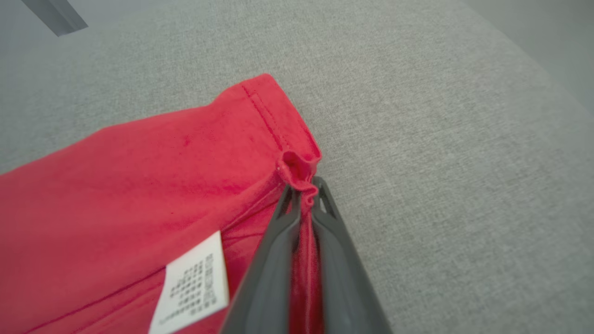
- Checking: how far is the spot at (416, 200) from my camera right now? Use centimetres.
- I'd estimate 11.5 centimetres.
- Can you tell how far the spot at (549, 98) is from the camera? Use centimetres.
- It's 14.6 centimetres away.
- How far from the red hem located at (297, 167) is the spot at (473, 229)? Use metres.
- Roughly 0.089 metres in a straight line.
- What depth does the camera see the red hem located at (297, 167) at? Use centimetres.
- 11.1 centimetres or so.
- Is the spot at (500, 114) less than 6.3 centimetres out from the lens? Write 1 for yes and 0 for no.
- 0
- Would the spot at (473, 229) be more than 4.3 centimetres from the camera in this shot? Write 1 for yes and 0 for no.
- 1
